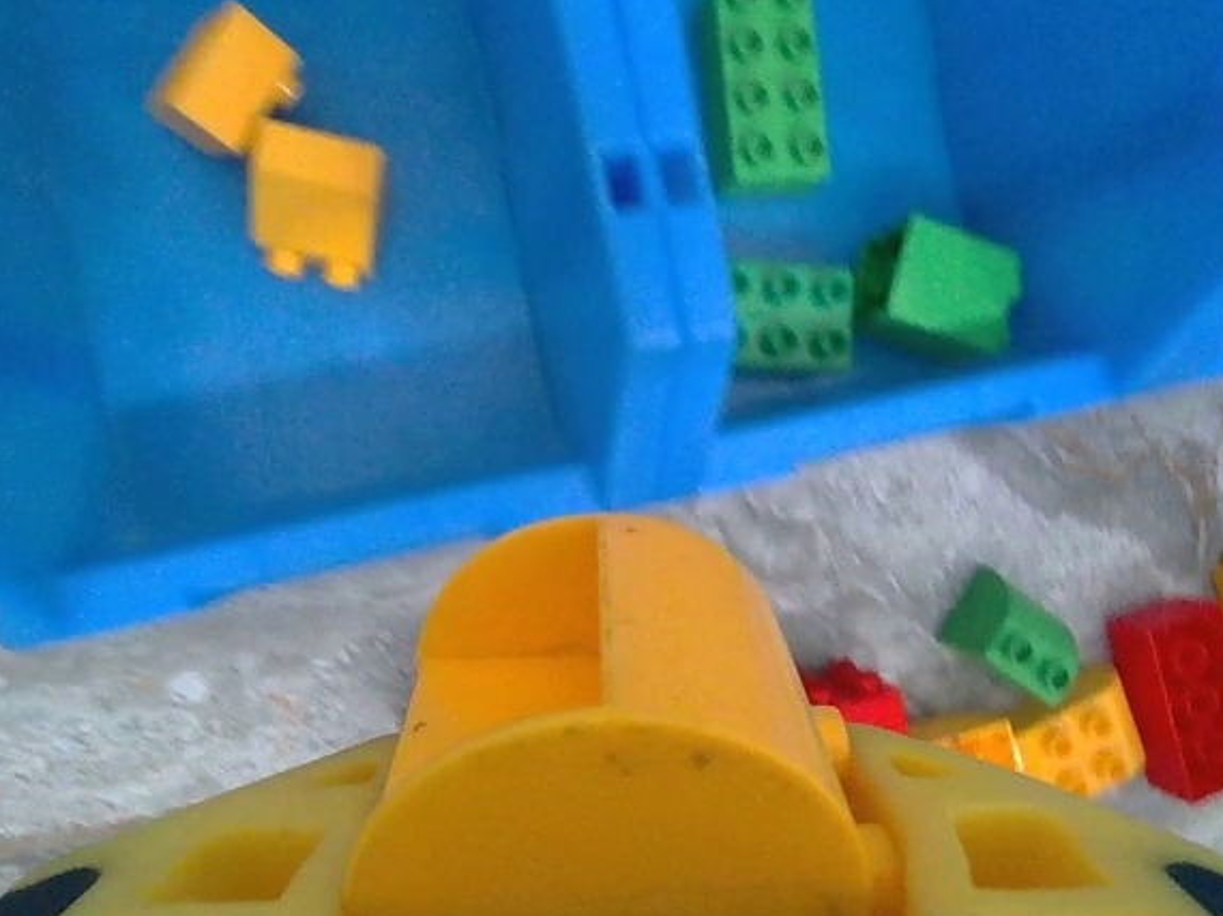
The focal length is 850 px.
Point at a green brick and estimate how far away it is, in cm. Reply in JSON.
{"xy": [767, 114], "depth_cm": 25.7}
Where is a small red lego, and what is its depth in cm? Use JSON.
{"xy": [1172, 646], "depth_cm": 28.6}
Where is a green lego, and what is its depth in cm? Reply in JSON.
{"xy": [996, 625], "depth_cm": 26.8}
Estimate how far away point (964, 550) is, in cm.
29.4
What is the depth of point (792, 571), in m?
0.282
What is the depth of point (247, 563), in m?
0.198
